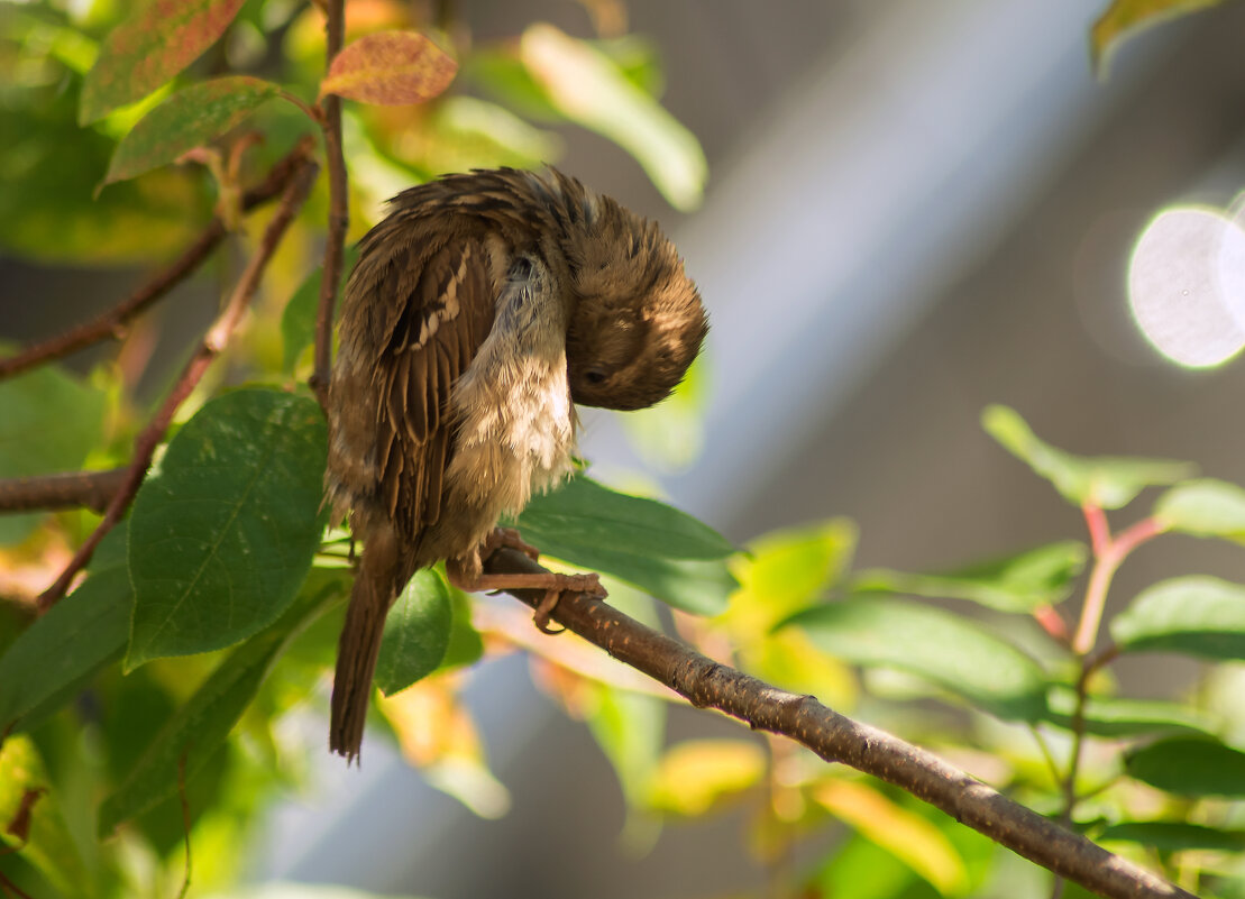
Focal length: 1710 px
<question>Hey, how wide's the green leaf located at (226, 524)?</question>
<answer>About 1.3 in.</answer>
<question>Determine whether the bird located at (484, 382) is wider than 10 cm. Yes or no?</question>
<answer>No.</answer>
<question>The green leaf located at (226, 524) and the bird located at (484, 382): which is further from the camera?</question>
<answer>The bird.</answer>
